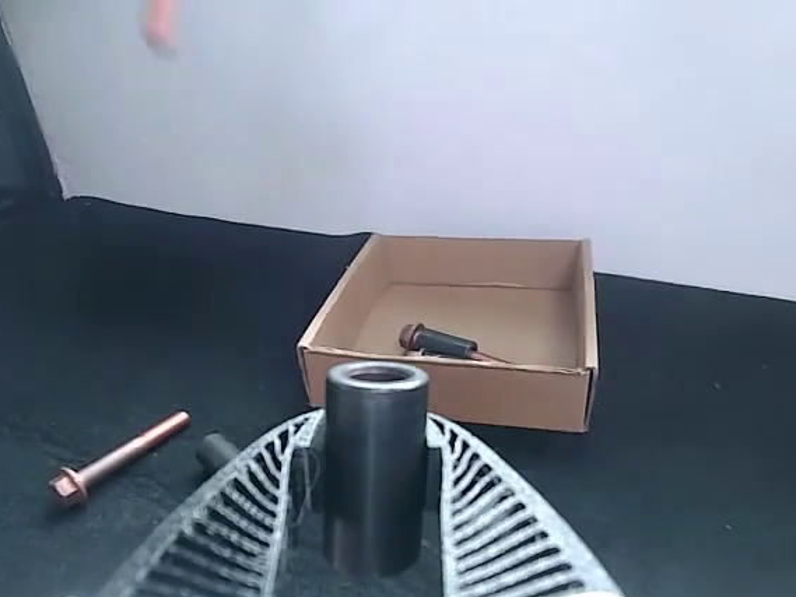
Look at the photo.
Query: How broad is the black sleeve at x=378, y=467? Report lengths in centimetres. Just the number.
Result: 2.0
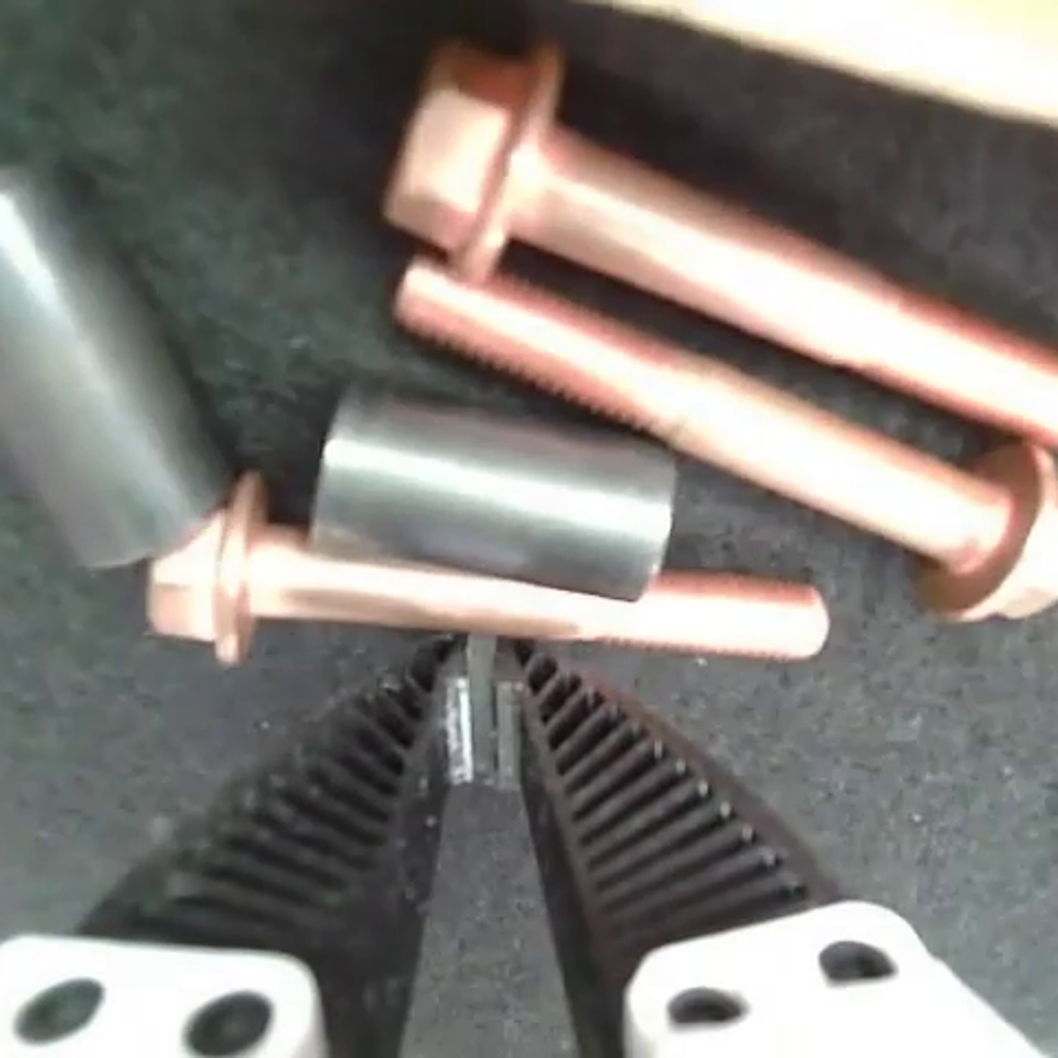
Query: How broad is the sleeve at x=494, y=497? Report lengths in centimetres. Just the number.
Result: 1.8
